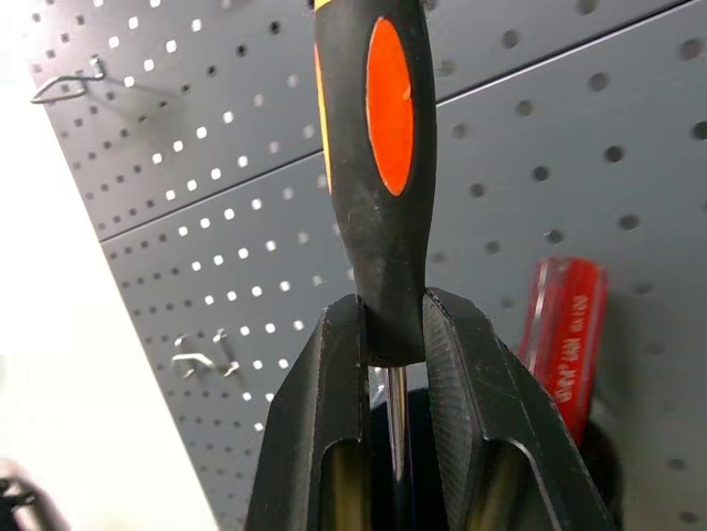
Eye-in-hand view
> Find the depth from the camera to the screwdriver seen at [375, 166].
8.8 centimeters
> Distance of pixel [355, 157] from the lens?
8.9 centimeters
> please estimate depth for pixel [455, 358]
7.1 centimeters
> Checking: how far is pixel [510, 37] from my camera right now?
17.2 centimeters
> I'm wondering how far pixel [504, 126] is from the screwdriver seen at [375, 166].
12.0 centimeters
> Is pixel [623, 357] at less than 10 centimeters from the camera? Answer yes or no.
No
